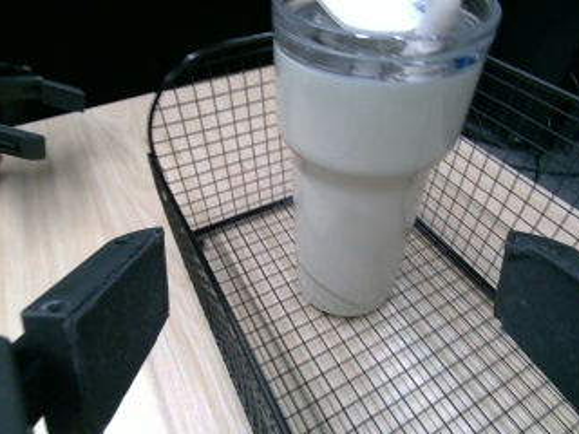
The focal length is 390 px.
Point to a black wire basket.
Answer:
(183, 181)

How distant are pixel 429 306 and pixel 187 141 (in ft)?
1.098

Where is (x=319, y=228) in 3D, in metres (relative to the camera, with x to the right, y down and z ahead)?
(0.018, 0.007, 0.234)

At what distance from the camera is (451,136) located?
0.606ft

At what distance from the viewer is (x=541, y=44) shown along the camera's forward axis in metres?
1.355

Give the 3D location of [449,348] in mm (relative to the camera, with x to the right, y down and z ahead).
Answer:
(114, 94, 279)

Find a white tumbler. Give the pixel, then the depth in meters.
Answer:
(366, 163), 0.180 meters

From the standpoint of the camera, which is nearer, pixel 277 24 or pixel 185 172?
pixel 277 24

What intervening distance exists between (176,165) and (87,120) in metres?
0.167

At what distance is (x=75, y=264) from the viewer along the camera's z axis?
1.117 ft

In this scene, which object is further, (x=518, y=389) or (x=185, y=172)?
(x=185, y=172)

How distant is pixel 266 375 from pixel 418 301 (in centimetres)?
13.0

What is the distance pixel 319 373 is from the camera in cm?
26.8

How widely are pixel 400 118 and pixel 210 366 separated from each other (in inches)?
8.24

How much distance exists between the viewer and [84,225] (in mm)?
375

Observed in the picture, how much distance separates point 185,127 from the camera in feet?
1.630

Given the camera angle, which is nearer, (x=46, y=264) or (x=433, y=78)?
(x=433, y=78)

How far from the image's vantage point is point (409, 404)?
25.3 cm

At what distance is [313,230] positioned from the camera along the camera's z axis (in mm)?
240
